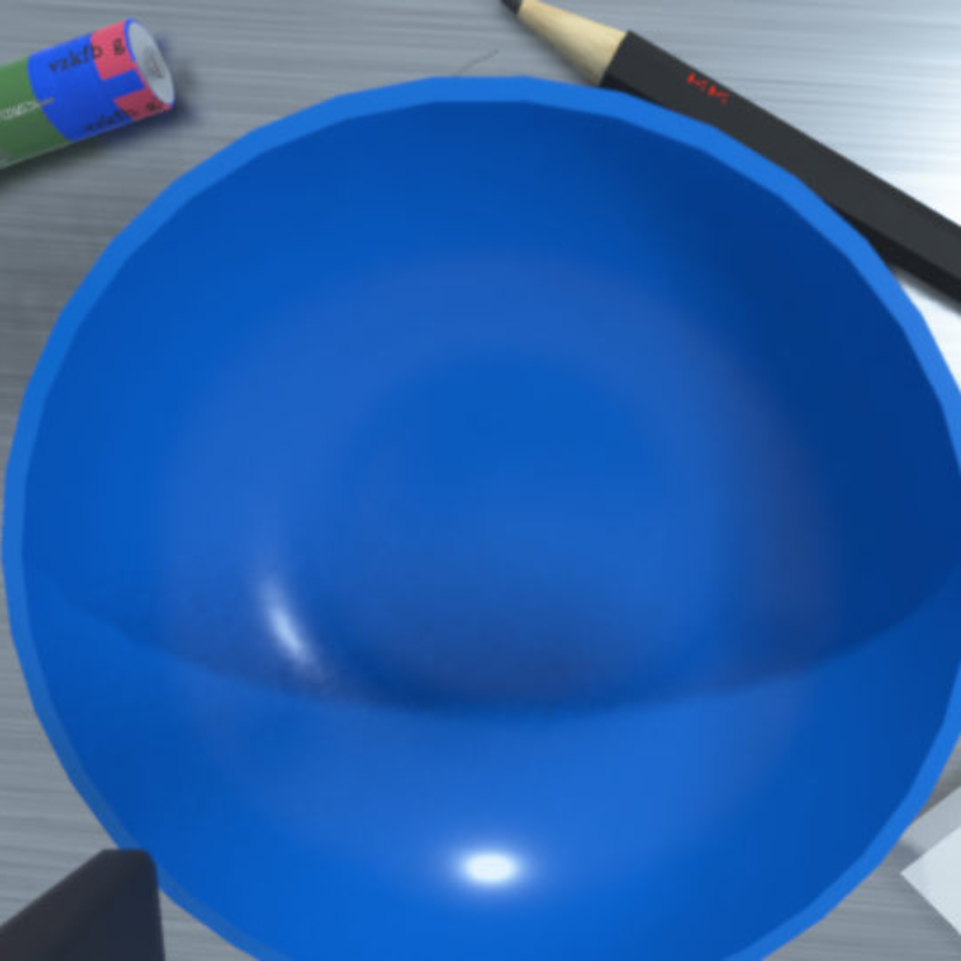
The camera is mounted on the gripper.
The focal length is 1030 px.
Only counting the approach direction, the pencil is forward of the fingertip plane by 79 mm.
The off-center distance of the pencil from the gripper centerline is 40 mm right.
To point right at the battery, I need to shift 95 mm left and 88 mm up.
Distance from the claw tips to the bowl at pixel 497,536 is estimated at 91 mm.
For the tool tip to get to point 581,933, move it 8 mm left, 45 mm down and 58 mm forward.
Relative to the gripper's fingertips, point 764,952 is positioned 20 mm right, 38 mm down and 45 mm forward.
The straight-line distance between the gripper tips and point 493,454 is 94 mm.
